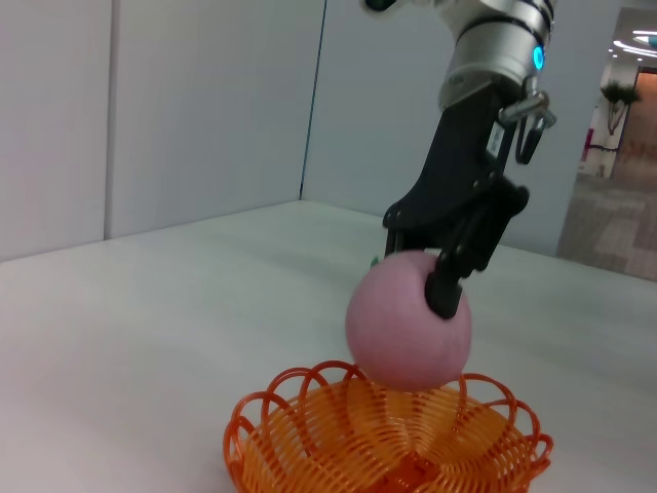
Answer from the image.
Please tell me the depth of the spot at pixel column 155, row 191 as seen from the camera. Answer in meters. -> The spot at pixel column 155, row 191 sits about 0.646 meters away.
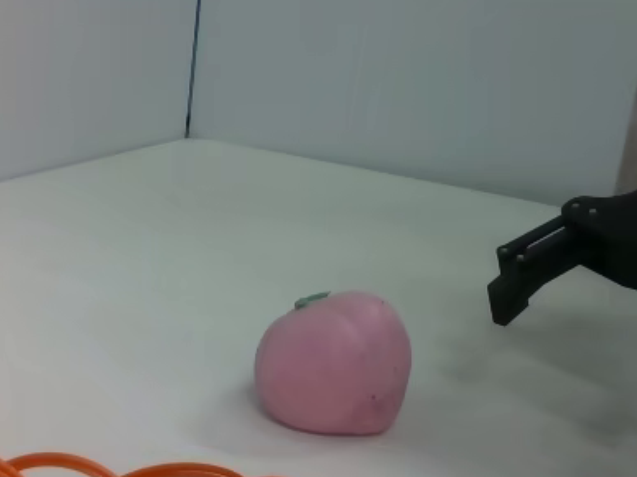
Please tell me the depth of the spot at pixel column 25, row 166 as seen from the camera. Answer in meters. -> The spot at pixel column 25, row 166 sits about 0.673 meters away.
